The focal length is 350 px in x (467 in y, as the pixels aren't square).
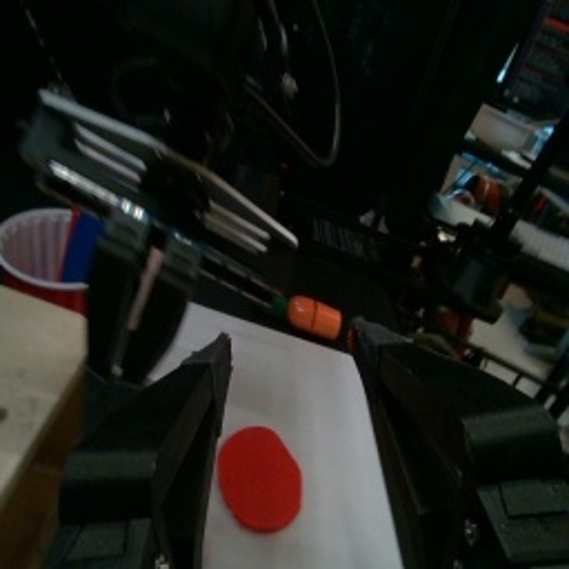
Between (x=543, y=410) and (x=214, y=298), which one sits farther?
(x=214, y=298)

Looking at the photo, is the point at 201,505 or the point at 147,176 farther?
the point at 147,176

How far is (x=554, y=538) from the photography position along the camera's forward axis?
0.065 m

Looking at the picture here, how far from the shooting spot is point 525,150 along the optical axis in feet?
3.157

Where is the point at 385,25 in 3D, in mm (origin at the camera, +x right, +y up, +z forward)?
(212, 426, 740)

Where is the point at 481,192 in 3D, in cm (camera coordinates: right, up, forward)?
(93.5, 35.1, 165.8)

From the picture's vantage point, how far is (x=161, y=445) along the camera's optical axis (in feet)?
0.244

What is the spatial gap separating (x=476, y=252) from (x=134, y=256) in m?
0.724

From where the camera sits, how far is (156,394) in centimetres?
9.5

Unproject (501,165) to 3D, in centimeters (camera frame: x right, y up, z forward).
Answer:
(60.7, 26.3, 97.3)

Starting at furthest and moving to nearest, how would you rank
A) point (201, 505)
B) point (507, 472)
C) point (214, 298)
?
point (214, 298)
point (201, 505)
point (507, 472)

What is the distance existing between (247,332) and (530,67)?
0.938 m

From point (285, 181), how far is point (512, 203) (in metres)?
0.503

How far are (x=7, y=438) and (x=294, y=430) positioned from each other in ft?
0.849

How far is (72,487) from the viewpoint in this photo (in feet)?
0.226

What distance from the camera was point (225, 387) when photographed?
0.136 metres

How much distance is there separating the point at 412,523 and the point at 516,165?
1095mm

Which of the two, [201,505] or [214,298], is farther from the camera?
[214,298]

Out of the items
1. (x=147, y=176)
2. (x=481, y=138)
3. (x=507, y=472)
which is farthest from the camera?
(x=481, y=138)

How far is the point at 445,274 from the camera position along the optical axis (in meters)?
0.777

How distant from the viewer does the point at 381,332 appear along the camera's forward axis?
0.422ft

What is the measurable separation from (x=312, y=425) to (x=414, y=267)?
0.567m

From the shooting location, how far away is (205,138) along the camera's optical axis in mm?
183
